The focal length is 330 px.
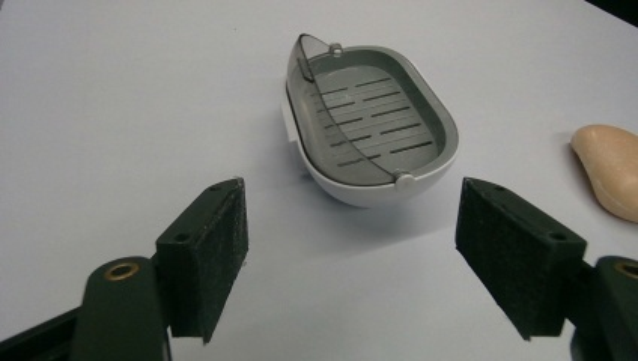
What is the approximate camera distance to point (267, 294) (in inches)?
6.29

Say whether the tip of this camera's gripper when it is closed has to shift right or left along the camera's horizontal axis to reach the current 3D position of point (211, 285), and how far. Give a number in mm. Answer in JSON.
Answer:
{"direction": "left", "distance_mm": 34}

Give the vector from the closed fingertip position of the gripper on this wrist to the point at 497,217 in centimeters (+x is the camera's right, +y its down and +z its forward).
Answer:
(3.5, 0.2, -3.2)

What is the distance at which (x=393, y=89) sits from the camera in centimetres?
21.9

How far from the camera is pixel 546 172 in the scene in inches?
9.82

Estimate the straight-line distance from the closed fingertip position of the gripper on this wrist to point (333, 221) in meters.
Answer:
0.081

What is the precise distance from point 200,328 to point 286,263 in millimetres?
102

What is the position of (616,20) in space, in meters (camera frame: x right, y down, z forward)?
(0.461, -0.249, 0.505)

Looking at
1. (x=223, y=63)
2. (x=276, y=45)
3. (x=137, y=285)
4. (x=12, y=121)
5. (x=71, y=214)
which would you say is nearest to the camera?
(x=137, y=285)

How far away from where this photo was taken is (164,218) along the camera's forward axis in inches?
7.05

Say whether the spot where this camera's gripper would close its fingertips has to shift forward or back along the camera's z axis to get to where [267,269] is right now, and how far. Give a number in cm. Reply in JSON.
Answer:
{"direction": "forward", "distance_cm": 5.5}

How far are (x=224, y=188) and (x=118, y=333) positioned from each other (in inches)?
1.84

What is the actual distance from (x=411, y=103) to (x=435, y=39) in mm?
214

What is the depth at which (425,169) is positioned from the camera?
0.544 feet

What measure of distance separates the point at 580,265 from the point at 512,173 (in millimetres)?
200

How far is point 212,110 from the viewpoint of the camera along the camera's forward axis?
0.798 ft

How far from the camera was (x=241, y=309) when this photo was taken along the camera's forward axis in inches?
6.04

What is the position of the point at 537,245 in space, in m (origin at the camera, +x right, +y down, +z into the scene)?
(0.047, 0.014, 0.069)

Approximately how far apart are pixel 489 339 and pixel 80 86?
0.312 meters

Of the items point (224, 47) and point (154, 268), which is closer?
point (154, 268)

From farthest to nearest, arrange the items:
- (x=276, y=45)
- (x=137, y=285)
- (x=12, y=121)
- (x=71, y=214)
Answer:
(x=276, y=45)
(x=12, y=121)
(x=71, y=214)
(x=137, y=285)

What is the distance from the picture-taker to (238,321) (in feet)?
0.491

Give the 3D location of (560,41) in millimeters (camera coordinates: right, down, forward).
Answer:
(316, -183, 424)

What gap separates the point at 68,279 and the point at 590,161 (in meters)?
0.334

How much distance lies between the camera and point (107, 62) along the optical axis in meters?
0.265

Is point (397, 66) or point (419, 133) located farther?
point (397, 66)

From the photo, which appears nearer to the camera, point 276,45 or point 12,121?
point 12,121
